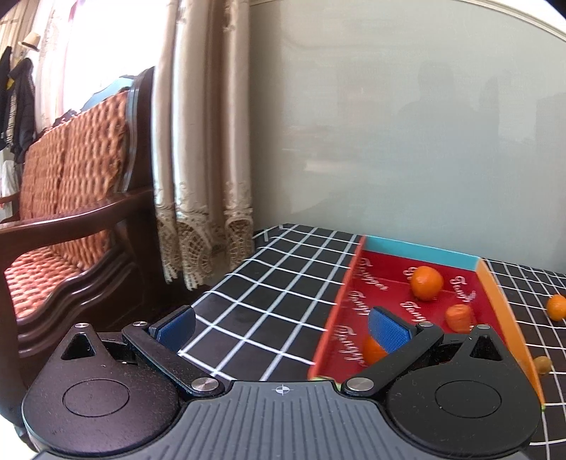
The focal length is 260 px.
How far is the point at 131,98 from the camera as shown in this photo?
1.629 ft

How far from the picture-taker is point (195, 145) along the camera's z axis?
0.463 metres

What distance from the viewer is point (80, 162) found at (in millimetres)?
616

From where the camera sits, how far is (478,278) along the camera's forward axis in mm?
269

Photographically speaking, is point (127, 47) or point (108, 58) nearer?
point (127, 47)

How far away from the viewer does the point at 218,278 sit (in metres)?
0.594

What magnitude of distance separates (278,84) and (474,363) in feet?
1.925

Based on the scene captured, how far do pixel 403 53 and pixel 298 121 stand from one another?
0.269 metres

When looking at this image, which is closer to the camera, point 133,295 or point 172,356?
point 172,356

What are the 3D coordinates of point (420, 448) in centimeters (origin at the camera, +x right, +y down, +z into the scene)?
(2.8, 4.2, 3.7)

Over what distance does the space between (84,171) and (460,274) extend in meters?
0.912

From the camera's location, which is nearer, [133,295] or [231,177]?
[231,177]

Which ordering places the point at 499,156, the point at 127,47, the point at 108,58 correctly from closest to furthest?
1. the point at 499,156
2. the point at 127,47
3. the point at 108,58

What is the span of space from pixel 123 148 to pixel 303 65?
18.08 inches

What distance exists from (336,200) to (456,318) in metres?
0.361

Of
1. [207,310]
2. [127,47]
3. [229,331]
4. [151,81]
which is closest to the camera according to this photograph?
[229,331]

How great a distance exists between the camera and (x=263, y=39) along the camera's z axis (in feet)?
1.529

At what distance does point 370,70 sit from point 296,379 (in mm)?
525

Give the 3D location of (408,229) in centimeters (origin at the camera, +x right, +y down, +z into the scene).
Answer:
(25.6, -3.0, 49.6)

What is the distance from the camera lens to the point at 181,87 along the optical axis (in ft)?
1.334

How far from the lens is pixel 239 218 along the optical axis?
556 millimetres

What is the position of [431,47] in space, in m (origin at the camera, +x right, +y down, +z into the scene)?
(0.287, -0.380, 0.341)

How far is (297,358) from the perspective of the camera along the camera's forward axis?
0.218 metres
